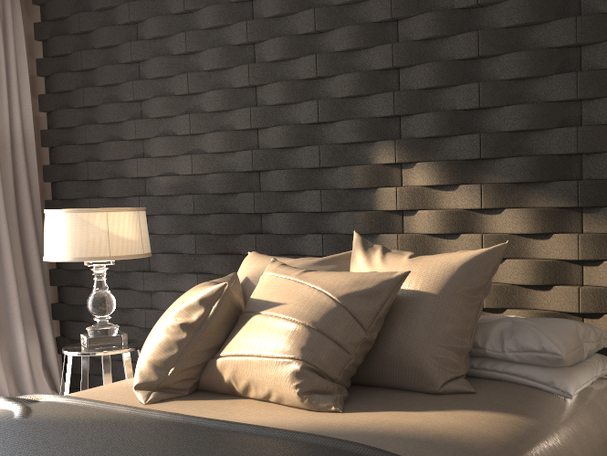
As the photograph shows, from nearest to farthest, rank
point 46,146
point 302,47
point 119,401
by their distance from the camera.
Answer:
point 119,401 → point 302,47 → point 46,146

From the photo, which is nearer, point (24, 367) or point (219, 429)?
point (219, 429)

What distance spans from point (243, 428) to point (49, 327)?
2976mm

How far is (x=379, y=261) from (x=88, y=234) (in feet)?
4.81

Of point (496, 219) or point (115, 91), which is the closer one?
point (496, 219)

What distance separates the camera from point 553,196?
297 centimetres

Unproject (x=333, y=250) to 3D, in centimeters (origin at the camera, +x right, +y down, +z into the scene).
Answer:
(14, 10, 362)

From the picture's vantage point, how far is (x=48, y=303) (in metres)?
4.89

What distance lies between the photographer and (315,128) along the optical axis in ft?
12.1

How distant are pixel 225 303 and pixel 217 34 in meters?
1.84

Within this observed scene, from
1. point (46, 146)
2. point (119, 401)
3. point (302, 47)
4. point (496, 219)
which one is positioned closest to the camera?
point (119, 401)

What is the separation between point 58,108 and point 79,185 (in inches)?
18.4

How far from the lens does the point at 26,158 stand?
16.0ft

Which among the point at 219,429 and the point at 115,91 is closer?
the point at 219,429

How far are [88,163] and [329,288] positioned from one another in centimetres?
249

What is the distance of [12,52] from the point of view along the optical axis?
4.86 meters

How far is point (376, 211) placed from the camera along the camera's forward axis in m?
3.47

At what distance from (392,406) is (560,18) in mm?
1590

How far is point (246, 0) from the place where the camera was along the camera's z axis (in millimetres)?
3908

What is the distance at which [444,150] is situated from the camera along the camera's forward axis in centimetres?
328

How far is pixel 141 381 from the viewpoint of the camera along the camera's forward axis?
2.66 metres

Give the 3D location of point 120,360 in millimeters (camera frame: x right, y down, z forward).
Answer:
(-1004, 736, 4608)

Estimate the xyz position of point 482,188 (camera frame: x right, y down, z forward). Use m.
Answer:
(0.71, -0.16, 3.13)
